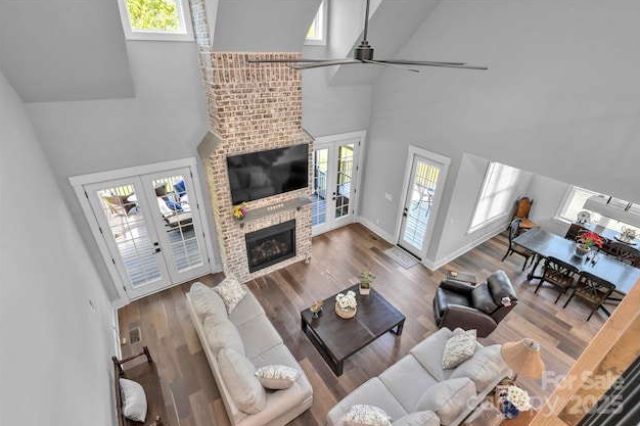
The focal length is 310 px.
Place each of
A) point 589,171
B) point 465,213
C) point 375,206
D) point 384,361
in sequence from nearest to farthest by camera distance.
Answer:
point 589,171 < point 384,361 < point 465,213 < point 375,206

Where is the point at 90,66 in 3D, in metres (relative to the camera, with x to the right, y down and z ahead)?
(-2.57, -1.64, 3.45)

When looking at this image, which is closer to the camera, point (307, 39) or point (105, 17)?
point (105, 17)

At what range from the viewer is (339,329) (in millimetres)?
4230

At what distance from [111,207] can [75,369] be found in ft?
8.73

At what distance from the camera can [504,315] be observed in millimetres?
4421

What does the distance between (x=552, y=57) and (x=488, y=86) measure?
0.80m

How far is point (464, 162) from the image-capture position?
512 centimetres

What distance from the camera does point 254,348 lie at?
3934 millimetres

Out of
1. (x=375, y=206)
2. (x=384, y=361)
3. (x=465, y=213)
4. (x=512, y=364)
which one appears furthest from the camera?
(x=375, y=206)

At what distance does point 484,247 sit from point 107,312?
7263 mm

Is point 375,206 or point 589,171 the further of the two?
point 375,206

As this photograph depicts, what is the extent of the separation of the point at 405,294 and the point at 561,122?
3.44 meters

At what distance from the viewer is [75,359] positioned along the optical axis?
2.62 metres

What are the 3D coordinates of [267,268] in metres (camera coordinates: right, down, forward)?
(-1.01, 1.06, 5.91)

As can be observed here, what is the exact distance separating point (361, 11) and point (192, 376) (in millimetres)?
5620

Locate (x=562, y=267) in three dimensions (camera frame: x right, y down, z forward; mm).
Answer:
(4116, 919, 5217)

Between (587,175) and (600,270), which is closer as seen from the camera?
(587,175)

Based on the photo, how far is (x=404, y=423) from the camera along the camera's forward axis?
2.84m

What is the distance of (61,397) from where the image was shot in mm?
2149

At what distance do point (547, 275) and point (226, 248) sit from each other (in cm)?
567

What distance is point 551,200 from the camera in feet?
23.1

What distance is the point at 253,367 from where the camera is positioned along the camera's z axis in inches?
133
